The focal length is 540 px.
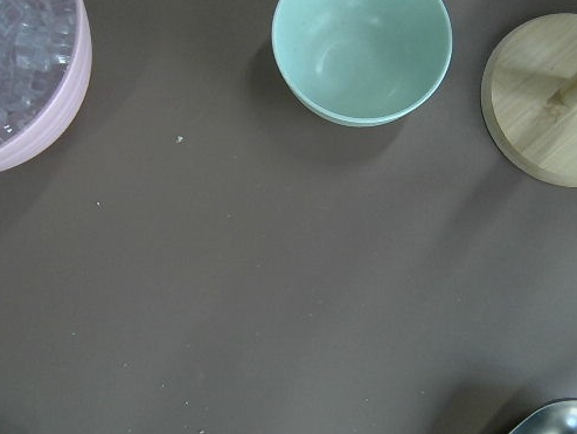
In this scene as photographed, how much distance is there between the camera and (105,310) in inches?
16.64

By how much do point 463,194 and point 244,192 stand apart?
0.178 metres

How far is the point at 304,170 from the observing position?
0.441m

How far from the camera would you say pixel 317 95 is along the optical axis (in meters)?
0.441

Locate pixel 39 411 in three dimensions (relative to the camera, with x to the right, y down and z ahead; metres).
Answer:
(-0.186, 0.145, 0.410)

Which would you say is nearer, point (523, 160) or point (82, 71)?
point (82, 71)

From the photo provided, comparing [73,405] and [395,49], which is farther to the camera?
[395,49]

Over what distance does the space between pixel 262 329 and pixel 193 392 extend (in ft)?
0.228

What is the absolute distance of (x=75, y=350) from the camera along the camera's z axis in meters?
0.417

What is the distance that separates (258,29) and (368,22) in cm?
9.2

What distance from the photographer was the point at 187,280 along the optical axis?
1.397ft

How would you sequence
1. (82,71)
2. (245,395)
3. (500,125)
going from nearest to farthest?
(82,71), (245,395), (500,125)

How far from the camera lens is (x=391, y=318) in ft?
1.371

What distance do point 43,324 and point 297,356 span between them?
19.5cm

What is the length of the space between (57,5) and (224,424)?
32.2cm

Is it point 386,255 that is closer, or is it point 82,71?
point 82,71

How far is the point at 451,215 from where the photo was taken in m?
0.432

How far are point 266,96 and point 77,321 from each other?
0.760ft

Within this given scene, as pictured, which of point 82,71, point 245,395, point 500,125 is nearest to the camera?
point 82,71

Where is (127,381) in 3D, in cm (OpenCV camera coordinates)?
(-12.1, 12.5, 41.2)

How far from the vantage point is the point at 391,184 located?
1.437 ft

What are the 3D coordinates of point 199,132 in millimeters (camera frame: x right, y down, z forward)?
(-72, -68, 448)

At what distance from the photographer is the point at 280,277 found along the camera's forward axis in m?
0.425
